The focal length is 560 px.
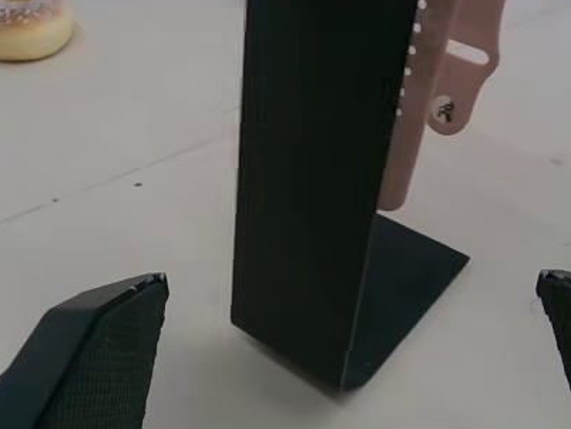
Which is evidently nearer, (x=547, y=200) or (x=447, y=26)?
(x=447, y=26)

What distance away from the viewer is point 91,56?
0.44m

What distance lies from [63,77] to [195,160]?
0.491 ft

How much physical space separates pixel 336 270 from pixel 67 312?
0.11 meters

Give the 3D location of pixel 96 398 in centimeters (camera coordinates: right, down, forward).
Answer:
(-2.4, 2.3, 7.0)

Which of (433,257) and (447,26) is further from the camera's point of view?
(433,257)

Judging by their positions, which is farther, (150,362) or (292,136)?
(292,136)

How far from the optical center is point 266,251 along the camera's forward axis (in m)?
0.18

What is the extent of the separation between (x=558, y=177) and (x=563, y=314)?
271 millimetres

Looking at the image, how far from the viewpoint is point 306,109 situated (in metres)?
0.15

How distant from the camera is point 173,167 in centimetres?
32.2

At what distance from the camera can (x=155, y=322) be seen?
9.8 centimetres

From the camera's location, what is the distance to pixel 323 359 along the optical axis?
0.20 m

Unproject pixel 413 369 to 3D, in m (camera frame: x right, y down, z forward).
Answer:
(0.050, 0.061, 0.217)

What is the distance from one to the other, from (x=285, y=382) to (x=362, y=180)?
3.82 inches

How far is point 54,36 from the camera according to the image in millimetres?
426

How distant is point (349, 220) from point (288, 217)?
0.02m

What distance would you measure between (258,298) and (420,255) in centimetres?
10.0

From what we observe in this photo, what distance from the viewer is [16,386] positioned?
0.06 m

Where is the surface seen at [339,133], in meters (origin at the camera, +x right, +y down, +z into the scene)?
(0.014, -0.021, 0.146)

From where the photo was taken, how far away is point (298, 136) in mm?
154

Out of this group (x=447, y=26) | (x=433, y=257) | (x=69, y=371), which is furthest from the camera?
(x=433, y=257)

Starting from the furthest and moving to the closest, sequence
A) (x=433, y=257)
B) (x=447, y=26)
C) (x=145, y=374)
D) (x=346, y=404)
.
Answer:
1. (x=433, y=257)
2. (x=346, y=404)
3. (x=447, y=26)
4. (x=145, y=374)
